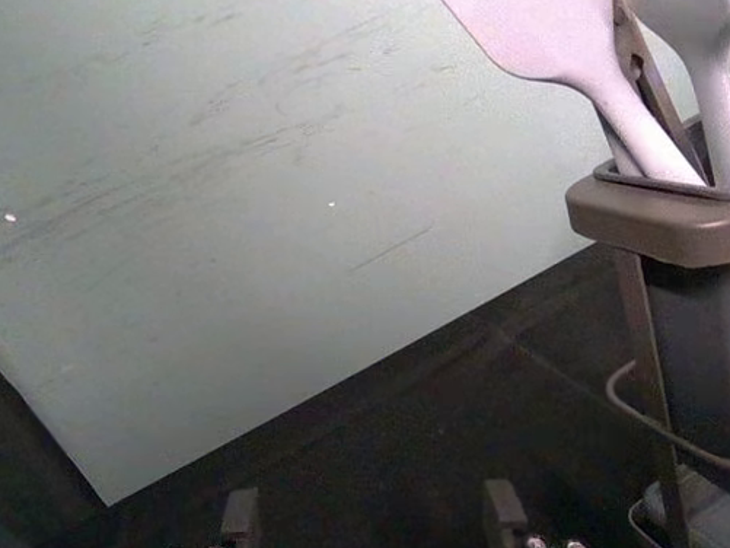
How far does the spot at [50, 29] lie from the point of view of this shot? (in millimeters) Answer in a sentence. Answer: That's 558 millimetres.
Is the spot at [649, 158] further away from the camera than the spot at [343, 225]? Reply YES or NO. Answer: NO
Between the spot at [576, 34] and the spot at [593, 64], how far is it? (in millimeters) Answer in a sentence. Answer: My estimate is 10 millimetres.
